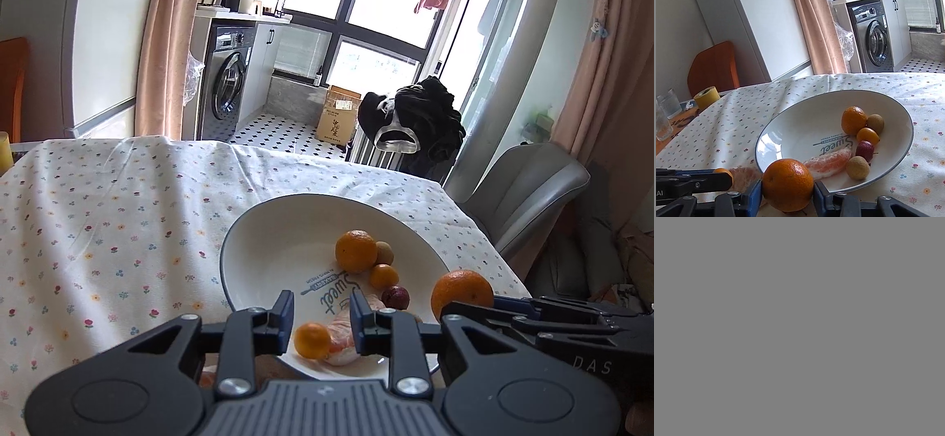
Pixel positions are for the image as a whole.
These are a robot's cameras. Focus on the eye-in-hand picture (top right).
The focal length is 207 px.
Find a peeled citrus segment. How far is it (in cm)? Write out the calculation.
Location: (828, 163)
Endpoints: (826, 153), (833, 175)
Apparent span = sqrt((833 - 826)^2 + (175 - 153)^2) = 23 px
Actual span ≈ 2.5 cm
Distance = focal length * actual span / apparent span = 207 * 2.5 / 23 = 22.5 cm
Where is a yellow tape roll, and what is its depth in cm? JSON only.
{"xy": [705, 97], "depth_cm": 59.6}
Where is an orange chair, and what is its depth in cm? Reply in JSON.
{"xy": [714, 68], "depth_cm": 118.1}
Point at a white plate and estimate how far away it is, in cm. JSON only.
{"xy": [810, 107], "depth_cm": 33.7}
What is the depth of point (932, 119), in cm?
25.5
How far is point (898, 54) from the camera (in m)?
1.941
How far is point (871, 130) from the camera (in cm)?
24.4
